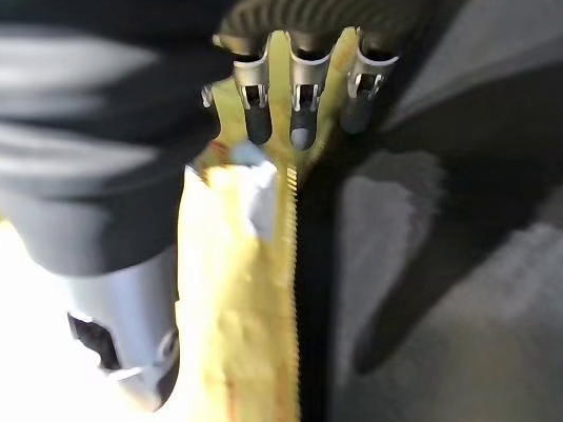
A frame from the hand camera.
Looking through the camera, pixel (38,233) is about 5 cm away.
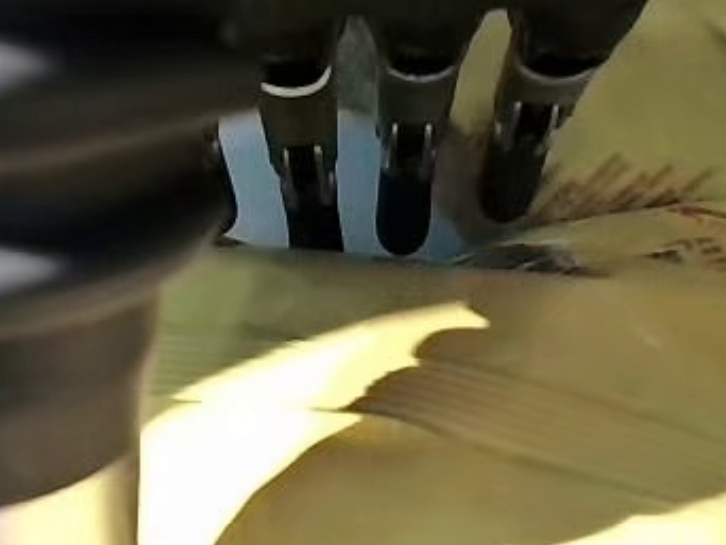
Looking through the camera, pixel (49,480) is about 5 cm away.
